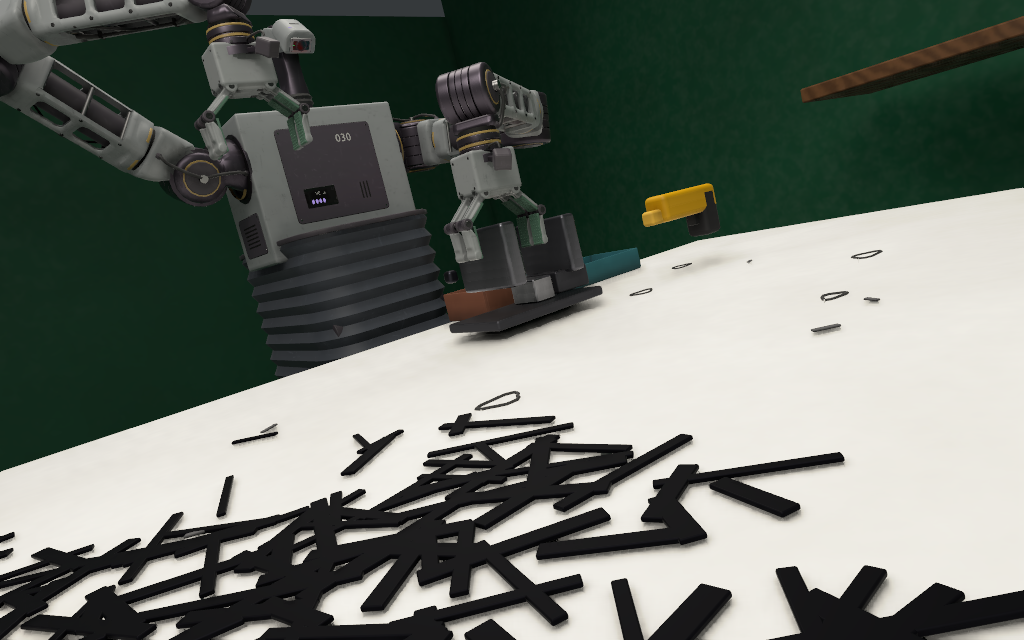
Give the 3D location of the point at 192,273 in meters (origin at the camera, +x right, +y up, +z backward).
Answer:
(-1.455, 0.212, -3.018)

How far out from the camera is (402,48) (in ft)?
12.263

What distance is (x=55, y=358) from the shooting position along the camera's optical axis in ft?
8.824

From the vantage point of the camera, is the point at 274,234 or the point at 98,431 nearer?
the point at 274,234

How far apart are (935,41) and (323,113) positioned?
6.420ft

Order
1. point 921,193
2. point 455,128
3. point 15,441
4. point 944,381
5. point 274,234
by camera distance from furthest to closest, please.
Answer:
point 15,441 > point 921,193 > point 274,234 > point 455,128 > point 944,381

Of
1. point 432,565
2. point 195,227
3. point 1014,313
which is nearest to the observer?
point 432,565

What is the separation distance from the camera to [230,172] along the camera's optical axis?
4.106 feet

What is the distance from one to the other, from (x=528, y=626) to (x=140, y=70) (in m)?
3.361

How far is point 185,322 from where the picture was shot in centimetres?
299.2

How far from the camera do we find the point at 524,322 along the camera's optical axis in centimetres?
106.0

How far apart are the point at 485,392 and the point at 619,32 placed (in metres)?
2.793

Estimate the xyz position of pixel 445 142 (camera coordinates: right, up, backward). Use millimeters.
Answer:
(-147, 391, -1461)

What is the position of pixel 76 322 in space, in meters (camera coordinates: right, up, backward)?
(-1.799, -0.010, -2.738)

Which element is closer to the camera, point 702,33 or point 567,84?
point 702,33

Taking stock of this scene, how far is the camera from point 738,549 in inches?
10.73

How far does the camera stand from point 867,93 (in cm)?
212.9

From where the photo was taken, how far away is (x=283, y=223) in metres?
1.310

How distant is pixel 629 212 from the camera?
3260 millimetres

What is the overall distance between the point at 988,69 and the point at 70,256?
133.78 inches

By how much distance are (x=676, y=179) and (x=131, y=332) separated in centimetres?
248.8

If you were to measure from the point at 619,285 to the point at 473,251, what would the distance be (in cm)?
41.1

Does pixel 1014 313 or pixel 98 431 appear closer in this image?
pixel 1014 313
